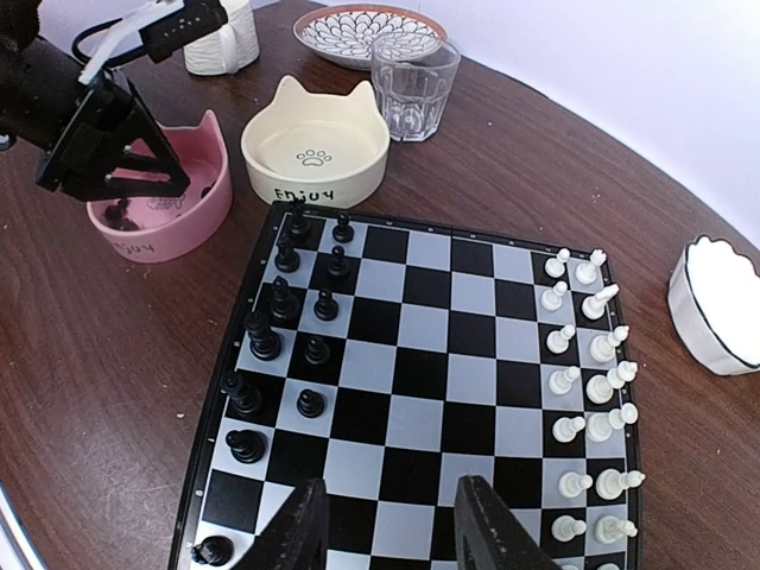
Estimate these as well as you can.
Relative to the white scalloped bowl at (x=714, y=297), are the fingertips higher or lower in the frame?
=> lower
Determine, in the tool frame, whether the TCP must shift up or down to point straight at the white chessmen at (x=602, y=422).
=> down
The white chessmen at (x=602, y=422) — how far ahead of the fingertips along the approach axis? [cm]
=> 10.4
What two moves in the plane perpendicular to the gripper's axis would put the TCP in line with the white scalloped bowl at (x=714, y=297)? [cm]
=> 32.3 to the right and 5.0 down
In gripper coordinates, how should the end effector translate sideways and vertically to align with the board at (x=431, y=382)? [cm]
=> 2.5 to the right and 6.4 down
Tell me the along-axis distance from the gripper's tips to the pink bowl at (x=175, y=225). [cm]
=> 19.1
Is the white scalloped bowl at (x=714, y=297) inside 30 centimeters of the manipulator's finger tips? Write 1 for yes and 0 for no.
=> 0
